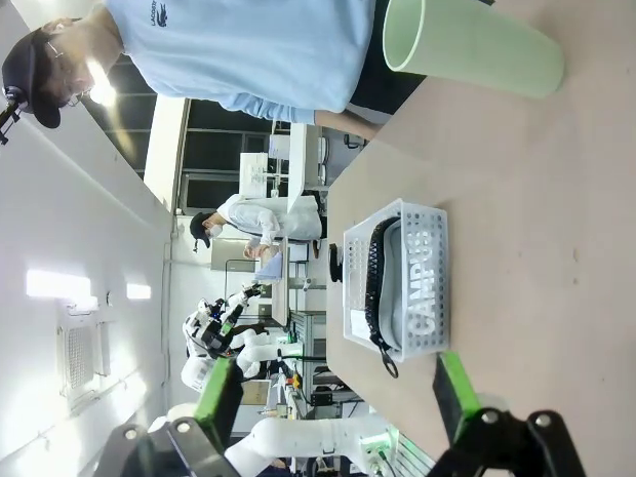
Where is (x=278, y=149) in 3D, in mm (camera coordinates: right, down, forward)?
(-570, -1292, 5211)

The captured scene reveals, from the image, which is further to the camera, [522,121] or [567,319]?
[522,121]

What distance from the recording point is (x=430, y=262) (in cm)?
47.7

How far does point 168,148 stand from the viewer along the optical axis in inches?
220.78

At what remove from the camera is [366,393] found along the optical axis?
77.6 cm

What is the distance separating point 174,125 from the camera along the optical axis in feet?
18.54

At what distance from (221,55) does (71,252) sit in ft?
9.11

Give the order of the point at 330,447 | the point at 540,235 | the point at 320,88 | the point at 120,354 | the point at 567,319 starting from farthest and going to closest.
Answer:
the point at 120,354 > the point at 330,447 > the point at 320,88 > the point at 540,235 > the point at 567,319

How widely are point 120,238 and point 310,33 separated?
3.84 m

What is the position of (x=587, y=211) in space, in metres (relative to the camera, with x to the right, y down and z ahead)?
(0.225, -0.024, 0.250)

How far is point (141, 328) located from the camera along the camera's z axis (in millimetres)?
4284

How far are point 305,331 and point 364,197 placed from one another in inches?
66.59

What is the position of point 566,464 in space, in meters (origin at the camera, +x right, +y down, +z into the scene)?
(0.068, 0.061, 0.070)

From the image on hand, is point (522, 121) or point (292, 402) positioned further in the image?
point (292, 402)

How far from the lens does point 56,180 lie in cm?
236.1

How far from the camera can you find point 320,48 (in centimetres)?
62.4

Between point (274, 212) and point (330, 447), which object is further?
point (274, 212)

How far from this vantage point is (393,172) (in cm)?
69.2

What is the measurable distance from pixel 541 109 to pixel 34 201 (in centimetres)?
285.5

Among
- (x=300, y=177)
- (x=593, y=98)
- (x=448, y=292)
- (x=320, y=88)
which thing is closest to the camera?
(x=593, y=98)

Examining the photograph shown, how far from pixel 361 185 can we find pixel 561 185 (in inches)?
24.48

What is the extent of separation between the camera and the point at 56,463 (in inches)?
75.45

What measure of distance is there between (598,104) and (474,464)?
0.30 m
